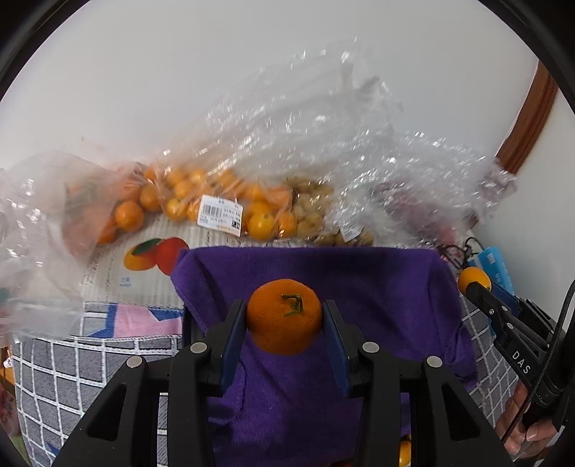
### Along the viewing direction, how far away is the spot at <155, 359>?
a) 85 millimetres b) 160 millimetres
b)

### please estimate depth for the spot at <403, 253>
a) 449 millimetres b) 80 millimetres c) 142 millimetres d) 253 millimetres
d)

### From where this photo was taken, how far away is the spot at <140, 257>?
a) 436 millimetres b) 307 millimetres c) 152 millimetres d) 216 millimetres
d)

